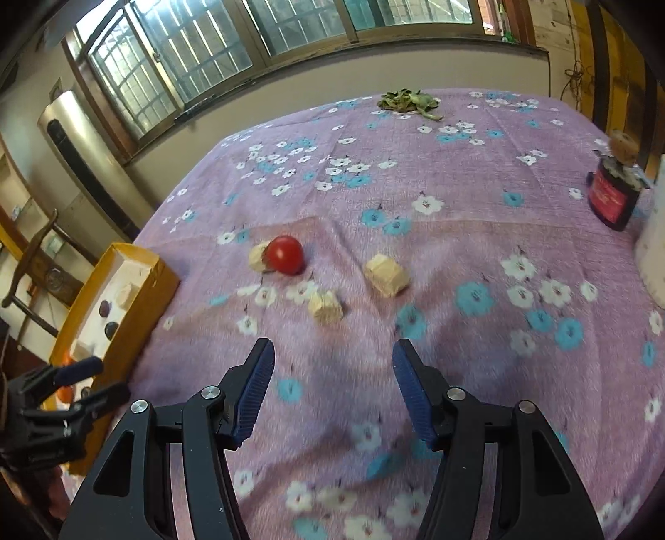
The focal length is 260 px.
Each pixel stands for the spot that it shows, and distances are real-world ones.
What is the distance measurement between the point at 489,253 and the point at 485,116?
0.296 meters

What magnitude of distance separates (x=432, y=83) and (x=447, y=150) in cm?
93.1

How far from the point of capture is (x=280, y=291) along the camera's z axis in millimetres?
194

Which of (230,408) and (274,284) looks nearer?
(230,408)

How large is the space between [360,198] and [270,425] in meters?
0.207

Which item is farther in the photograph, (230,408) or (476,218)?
(476,218)

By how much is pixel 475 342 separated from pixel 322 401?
3.82 inches

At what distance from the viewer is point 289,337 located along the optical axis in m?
0.171

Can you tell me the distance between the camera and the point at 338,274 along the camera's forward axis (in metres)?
0.189

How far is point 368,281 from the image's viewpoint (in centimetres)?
17.7

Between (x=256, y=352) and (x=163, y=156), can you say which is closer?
(x=256, y=352)

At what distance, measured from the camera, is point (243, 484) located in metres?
0.114

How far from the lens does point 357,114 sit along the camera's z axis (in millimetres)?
397

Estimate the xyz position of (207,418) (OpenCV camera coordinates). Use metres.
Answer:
(-0.037, 0.043, 0.062)

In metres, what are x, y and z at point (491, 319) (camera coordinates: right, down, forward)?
(0.099, 0.026, 0.134)

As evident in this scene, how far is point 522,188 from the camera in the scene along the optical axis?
184 millimetres

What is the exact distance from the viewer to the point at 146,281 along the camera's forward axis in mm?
217

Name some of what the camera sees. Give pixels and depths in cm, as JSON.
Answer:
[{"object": "red tomato", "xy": [285, 254], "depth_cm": 19.1}]
